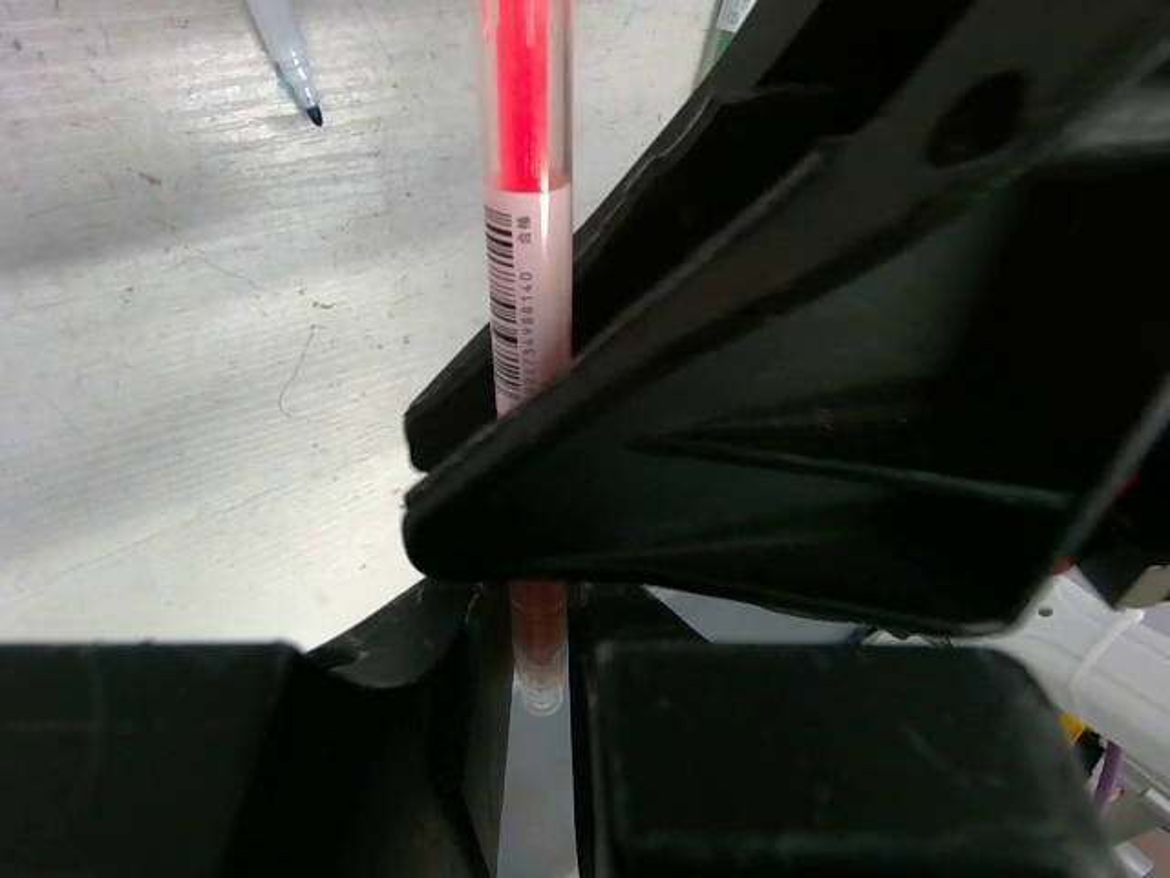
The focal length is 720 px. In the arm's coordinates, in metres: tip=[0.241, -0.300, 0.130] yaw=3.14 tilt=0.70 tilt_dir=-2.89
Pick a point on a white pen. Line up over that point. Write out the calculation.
White pen: pixel (282, 55)
Spot straight below the gripper: (314, 306)
Error right in the image ≈ 0.007 m, ignoring height (the point only appears left of the landing spot because of the viewpoint)
Error up in the image ≈ 0.069 m
Image right, in the arm's axes = (cos(yaw), sin(yaw)) = (cos(3.14), sin(3.14)) = (-1.000, 0.002)
Image up, in the arm's axes = (-sin(yaw), cos(yaw)) = (-0.002, -1.000)
Move = error right × image right + error up × image up = 0.007 × (-1.000, 0.002) + 0.069 × (-0.002, -1.000) = (-0.007, -0.069) m
Goal = tip + move = (0.241, -0.300) + (-0.007, -0.069) = (0.234, -0.369) m
Distance to move = √((-0.007)² + (-0.069)²) = 0.069 m
Lined up before moving (within 0.02 m)? 0.069 ≥ 0.02, so no
